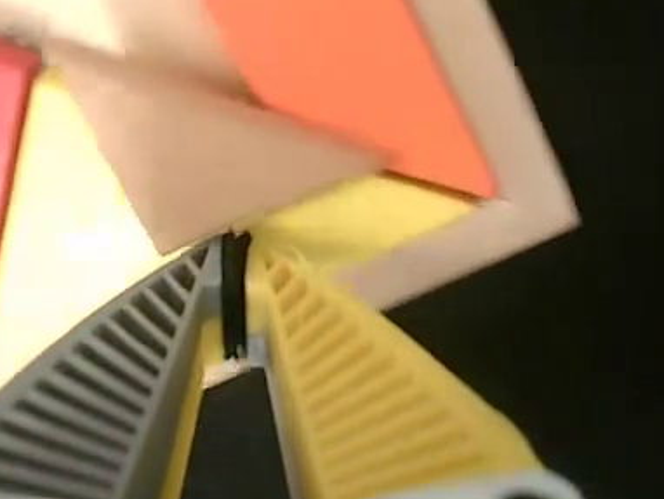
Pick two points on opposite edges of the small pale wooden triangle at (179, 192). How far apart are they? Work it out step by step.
Real span ≈ 2.7 cm
Edges: (157, 249), (220, 92)
Apparent span = √((220 − 157)² + (249 − 92)²) = 169 px
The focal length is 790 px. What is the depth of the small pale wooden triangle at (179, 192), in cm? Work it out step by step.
Distance = focal length × real span / apparent span = 790 × 2.7 / 169 = 12.6 cm
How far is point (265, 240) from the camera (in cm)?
12.9
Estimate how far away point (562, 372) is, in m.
0.140
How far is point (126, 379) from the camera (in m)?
0.095
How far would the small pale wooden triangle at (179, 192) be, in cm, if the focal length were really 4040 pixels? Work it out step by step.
Distance = focal length × real span / apparent span = 4040 × 2.7 / 169 = 64.5 cm
